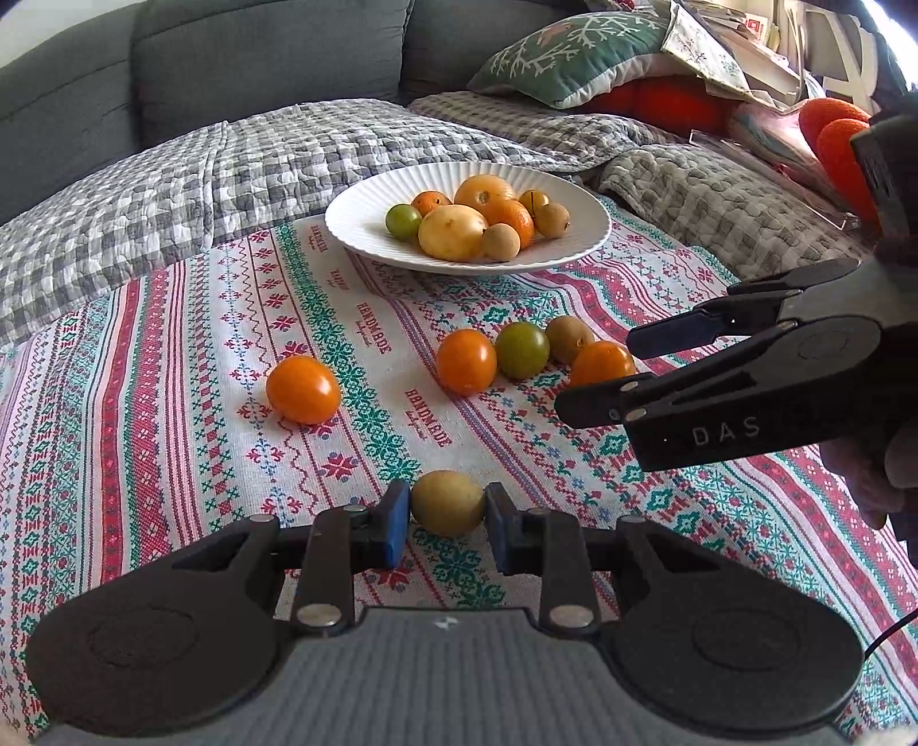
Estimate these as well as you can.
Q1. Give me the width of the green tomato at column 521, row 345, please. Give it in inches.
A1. Approx. 1.1 inches

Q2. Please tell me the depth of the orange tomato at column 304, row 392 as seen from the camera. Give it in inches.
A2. Approx. 7.6 inches

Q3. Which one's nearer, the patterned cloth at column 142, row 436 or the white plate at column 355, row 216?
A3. The patterned cloth

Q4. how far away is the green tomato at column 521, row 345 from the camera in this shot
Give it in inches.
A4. Approx. 8.6 inches

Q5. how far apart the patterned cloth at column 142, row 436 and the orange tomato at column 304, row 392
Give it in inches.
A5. Approx. 4.0 inches

